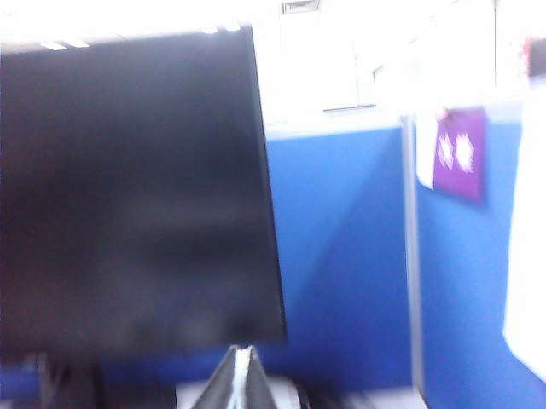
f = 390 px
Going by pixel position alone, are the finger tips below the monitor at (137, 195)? Yes.
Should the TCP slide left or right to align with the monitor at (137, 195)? Left, that's it.
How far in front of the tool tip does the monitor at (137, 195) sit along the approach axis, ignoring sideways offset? I'd say 12.6in.
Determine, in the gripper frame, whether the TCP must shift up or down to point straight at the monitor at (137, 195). It's down.
